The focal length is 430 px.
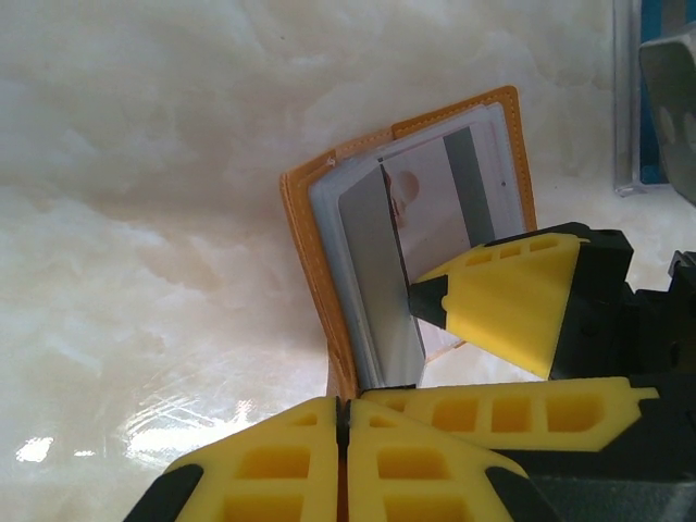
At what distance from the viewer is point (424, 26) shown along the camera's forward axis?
169mm

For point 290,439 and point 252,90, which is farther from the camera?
point 252,90

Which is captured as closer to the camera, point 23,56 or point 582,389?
point 582,389

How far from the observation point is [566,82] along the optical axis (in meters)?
0.20

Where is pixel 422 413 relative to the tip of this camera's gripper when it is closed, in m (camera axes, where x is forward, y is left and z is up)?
(0.002, -0.017, 0.001)

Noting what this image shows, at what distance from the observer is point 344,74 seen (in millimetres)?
161

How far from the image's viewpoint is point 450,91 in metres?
0.18

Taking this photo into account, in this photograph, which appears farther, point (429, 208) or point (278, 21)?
point (429, 208)

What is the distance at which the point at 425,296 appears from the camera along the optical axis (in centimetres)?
16.7

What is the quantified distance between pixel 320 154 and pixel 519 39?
106mm

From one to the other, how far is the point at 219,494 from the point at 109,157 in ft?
0.39

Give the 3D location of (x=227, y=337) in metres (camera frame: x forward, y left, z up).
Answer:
(0.162, 0.043, -0.028)

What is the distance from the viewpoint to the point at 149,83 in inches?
5.46

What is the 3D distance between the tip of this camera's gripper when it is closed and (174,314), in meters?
0.09

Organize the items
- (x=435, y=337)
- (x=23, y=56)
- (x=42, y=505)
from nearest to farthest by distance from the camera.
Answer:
(x=23, y=56)
(x=42, y=505)
(x=435, y=337)

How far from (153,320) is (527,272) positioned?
13.3 cm

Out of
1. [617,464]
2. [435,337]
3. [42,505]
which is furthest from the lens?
[435,337]

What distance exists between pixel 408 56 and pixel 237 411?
0.16 m

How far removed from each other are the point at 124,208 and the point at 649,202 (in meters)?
0.26

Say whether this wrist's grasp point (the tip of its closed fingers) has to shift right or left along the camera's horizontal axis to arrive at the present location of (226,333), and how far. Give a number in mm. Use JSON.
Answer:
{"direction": "left", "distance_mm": 44}

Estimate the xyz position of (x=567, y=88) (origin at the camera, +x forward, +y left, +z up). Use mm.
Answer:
(200, -107, 83)

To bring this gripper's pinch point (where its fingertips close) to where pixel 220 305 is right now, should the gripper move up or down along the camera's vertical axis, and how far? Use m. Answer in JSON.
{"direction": "up", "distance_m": 0.019}

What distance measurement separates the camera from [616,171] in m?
0.22

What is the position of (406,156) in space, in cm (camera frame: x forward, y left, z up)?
(16.6, -2.5, 4.2)

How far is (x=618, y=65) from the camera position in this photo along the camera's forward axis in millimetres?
208

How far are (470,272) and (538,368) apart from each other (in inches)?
1.80

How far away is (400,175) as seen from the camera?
0.17m
